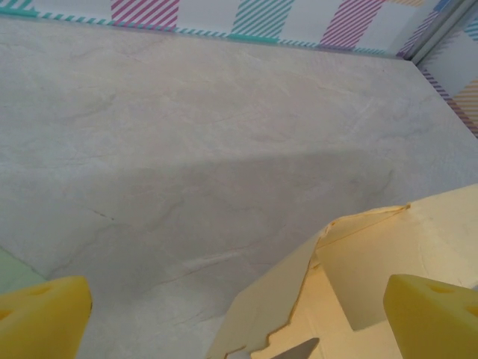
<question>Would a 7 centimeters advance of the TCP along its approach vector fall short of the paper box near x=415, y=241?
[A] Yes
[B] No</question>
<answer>B</answer>
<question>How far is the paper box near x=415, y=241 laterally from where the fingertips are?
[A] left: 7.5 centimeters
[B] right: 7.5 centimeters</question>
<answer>B</answer>
